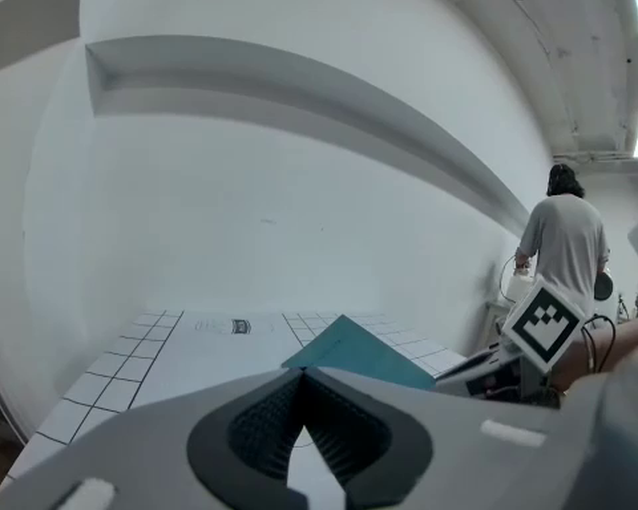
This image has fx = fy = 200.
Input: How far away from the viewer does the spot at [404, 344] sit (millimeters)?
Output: 483 mm.
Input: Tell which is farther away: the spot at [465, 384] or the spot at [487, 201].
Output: The spot at [487, 201].
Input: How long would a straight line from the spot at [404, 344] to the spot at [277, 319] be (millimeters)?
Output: 360 mm.
